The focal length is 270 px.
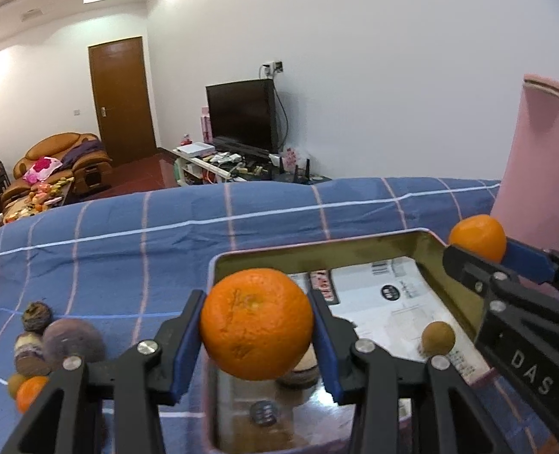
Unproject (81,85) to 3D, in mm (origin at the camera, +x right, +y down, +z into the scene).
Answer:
(-2885, -2162, 2665)

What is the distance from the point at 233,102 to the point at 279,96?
329mm

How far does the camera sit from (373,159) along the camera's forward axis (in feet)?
3.82

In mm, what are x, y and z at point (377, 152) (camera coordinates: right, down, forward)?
(459, -344, 1130)

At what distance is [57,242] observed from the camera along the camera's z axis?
22.7cm

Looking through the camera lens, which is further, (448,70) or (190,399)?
(448,70)

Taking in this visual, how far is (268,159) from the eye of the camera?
146.9 cm

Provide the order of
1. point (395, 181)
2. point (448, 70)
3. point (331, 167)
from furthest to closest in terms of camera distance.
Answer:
point (331, 167), point (448, 70), point (395, 181)

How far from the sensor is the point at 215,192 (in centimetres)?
26.7

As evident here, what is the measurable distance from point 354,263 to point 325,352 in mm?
163

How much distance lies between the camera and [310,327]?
9.4 cm

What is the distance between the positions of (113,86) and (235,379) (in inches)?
174.13

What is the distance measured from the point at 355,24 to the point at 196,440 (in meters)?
1.39

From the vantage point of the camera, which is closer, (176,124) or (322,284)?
(322,284)

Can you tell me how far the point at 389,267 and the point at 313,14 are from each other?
1.41 m

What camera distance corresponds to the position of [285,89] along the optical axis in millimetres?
1429

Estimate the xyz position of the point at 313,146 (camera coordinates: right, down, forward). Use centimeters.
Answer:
(19.4, -45.4, 143.3)

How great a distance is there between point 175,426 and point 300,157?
57.77 inches

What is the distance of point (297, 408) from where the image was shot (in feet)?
0.44

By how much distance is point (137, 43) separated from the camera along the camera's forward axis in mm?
2966

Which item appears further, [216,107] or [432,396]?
[216,107]

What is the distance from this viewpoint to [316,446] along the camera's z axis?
81mm

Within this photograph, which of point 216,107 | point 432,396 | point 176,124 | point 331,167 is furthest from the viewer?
point 176,124
